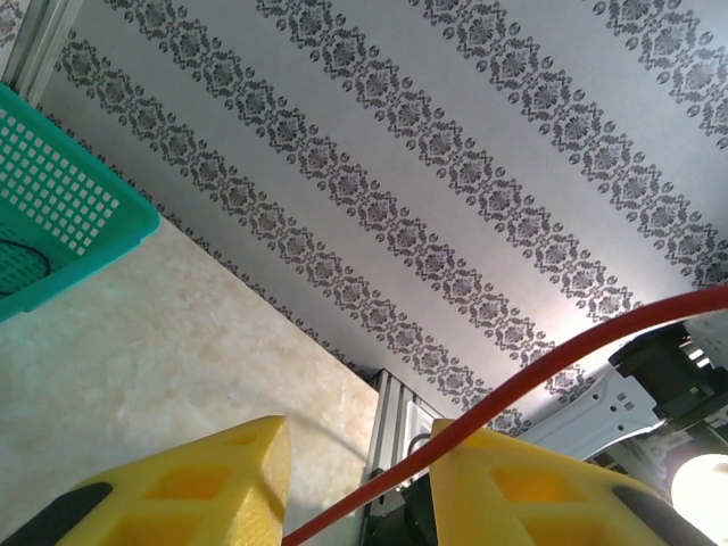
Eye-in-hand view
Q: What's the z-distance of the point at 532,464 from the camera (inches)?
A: 2.8 in
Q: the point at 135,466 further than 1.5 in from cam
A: Yes
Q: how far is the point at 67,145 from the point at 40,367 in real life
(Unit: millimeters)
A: 227 mm
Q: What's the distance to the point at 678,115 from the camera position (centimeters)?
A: 56.7 cm
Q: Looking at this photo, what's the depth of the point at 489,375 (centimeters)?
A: 76.4 cm
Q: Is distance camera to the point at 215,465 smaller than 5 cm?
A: No
